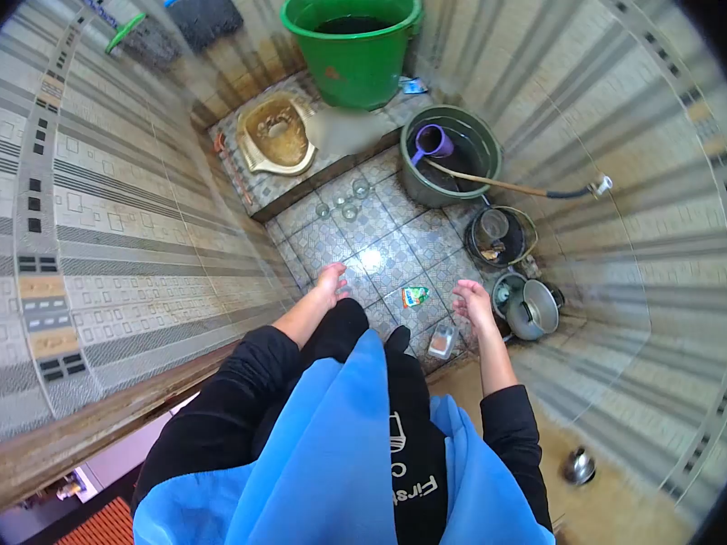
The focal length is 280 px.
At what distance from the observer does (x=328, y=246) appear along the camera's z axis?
1395 millimetres

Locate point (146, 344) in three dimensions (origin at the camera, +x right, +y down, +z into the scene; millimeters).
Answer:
(-319, 105, 311)

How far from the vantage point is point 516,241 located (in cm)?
120.2

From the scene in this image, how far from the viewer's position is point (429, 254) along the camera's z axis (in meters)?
1.379

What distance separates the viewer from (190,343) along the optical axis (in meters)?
0.415

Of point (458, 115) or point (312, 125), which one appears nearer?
point (458, 115)

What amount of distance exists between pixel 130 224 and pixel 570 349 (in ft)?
4.708

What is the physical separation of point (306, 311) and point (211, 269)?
0.348m

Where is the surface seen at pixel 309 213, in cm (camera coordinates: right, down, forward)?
(-27.4, -30.4, 139.5)

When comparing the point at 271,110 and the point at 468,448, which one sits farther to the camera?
the point at 271,110

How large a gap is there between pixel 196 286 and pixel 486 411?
2.055ft

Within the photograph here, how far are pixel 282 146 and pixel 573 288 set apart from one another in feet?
5.057

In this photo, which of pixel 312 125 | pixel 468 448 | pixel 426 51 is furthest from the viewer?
pixel 312 125

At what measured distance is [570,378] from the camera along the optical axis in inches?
28.53

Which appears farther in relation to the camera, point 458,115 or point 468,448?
point 458,115

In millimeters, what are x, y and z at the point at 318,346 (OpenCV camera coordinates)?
(-104, 172, 629)

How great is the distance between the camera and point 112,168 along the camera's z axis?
0.376 metres

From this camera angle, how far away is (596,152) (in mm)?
540

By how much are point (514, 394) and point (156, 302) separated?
62.0cm

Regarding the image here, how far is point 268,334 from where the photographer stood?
1.327 ft

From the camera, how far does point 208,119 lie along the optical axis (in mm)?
1163

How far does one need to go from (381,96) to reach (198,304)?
1.142 m

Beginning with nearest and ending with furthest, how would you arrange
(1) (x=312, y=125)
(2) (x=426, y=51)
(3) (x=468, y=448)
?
(3) (x=468, y=448), (2) (x=426, y=51), (1) (x=312, y=125)
